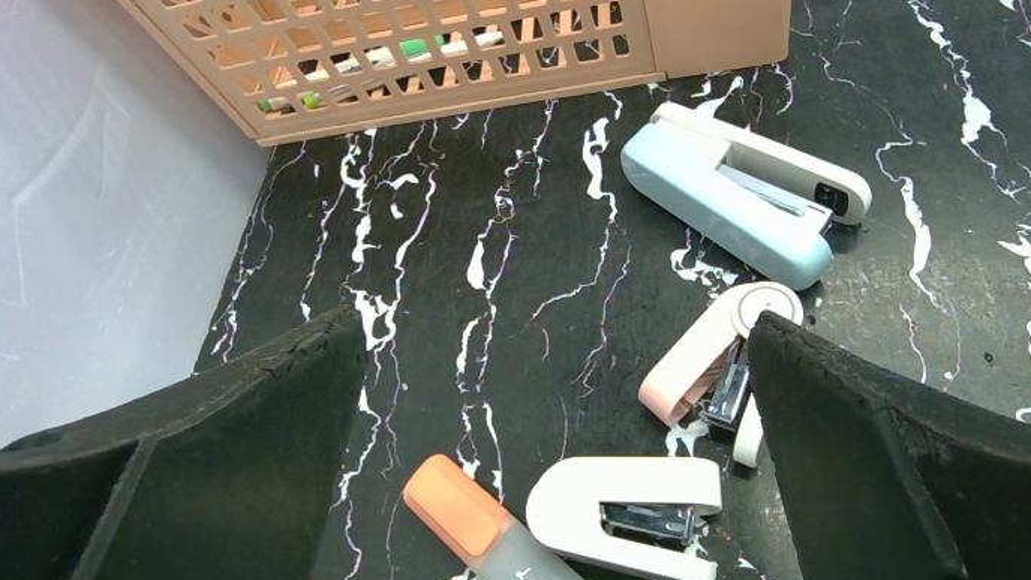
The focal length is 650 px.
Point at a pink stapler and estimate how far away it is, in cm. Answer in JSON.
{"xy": [706, 361], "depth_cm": 23.9}
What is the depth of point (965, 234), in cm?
26.5
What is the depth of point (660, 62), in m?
0.339
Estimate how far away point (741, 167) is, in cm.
28.7
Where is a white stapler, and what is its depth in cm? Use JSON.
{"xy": [631, 508], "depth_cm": 22.2}
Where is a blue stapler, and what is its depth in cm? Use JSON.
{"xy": [744, 194], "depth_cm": 26.8}
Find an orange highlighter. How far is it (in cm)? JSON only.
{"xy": [474, 531], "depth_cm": 23.4}
